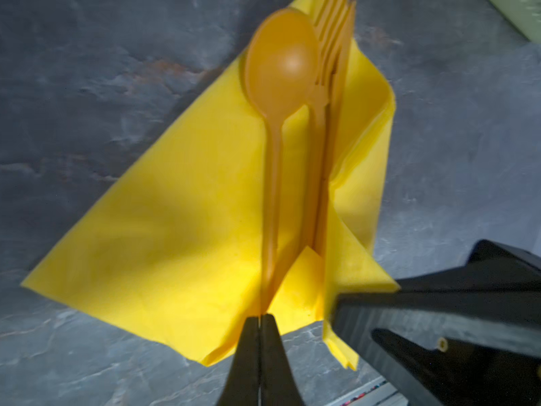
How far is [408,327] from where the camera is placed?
88 millimetres

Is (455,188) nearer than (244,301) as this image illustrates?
No

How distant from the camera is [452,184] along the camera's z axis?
0.25 m

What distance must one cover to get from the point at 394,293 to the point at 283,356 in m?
0.05

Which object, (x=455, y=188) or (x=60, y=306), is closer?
(x=60, y=306)

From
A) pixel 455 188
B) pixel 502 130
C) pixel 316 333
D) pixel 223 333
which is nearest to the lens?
pixel 223 333

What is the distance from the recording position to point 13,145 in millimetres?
78

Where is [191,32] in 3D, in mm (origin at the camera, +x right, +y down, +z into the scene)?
(-36, -71, 98)

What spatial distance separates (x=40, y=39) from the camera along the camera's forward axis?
7.5 cm

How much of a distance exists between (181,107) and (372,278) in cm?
10.9

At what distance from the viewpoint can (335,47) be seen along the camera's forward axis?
0.13m

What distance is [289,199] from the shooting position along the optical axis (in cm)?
14.2

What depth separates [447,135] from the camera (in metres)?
0.22

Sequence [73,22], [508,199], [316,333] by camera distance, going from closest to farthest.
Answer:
[73,22]
[316,333]
[508,199]

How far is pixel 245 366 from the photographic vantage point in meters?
0.07

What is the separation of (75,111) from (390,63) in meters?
0.19

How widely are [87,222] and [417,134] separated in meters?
0.23

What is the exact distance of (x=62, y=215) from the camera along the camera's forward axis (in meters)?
0.09

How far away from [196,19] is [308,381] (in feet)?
0.84

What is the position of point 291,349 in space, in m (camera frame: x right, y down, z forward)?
(0.016, 0.108, 0.183)

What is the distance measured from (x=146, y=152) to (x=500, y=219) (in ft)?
1.47

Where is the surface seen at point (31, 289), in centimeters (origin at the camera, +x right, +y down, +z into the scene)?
(-10.2, 3.5, 9.0)

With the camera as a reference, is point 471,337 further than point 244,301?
No
